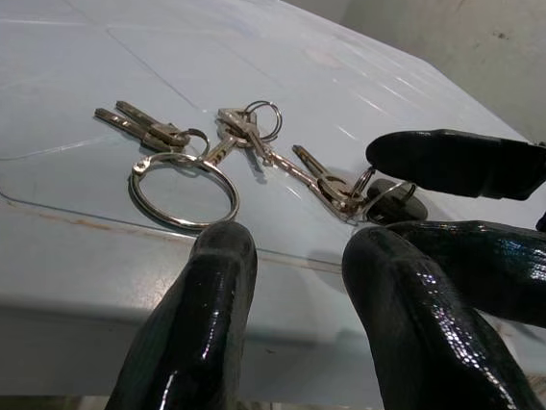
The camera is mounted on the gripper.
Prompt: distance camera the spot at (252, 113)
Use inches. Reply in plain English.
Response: In camera coordinates, the spot at (252, 113) has a depth of 8.6 inches.

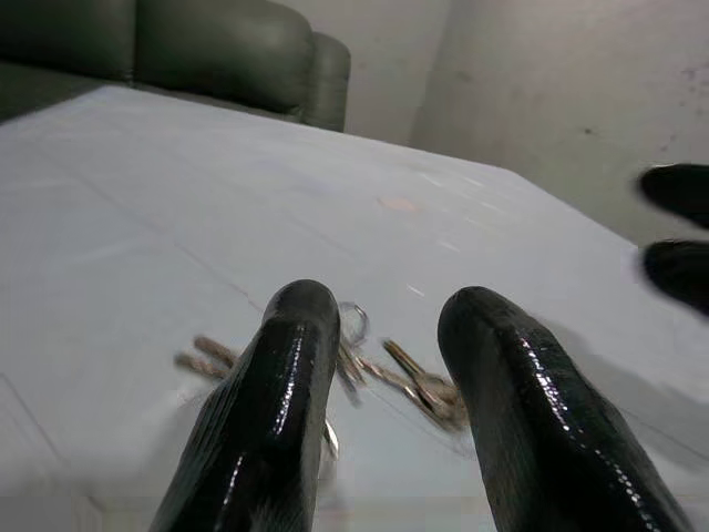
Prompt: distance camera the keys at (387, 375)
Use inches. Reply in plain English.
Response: In camera coordinates, the keys at (387, 375) has a depth of 8.4 inches.

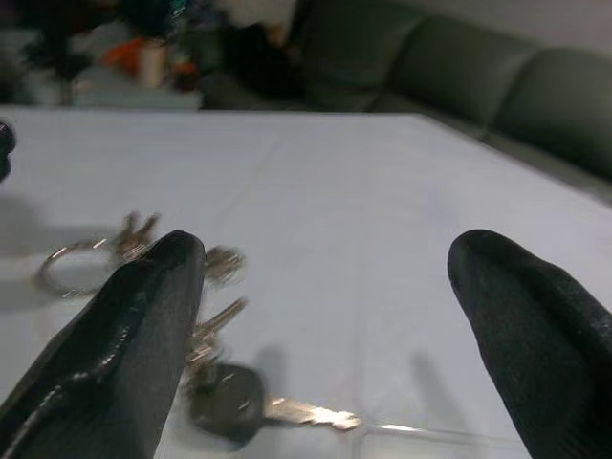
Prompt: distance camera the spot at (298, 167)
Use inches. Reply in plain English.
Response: In camera coordinates, the spot at (298, 167) has a depth of 15.8 inches.

